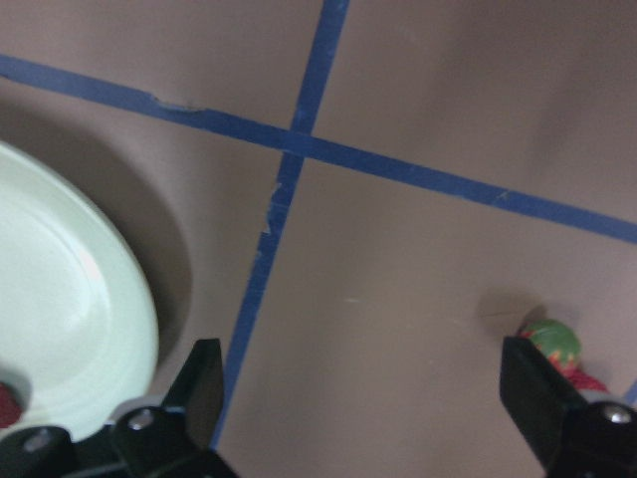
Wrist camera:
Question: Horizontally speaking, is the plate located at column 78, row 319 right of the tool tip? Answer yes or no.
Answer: No.

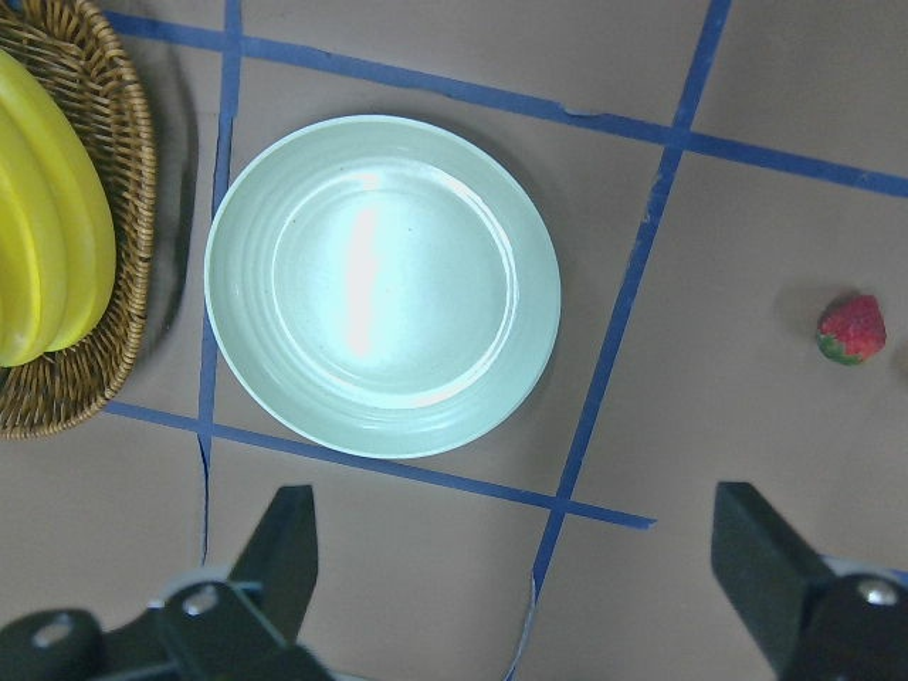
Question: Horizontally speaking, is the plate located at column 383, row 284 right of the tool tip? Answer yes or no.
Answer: No.

